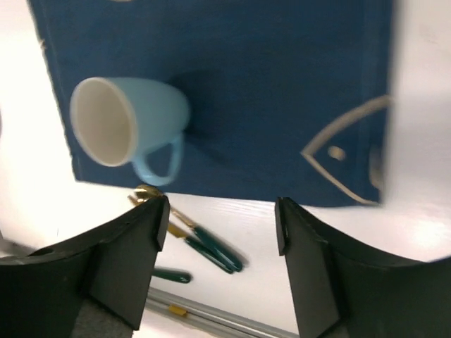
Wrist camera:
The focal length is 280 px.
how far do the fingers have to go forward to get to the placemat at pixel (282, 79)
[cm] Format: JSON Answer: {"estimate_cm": 15.5}
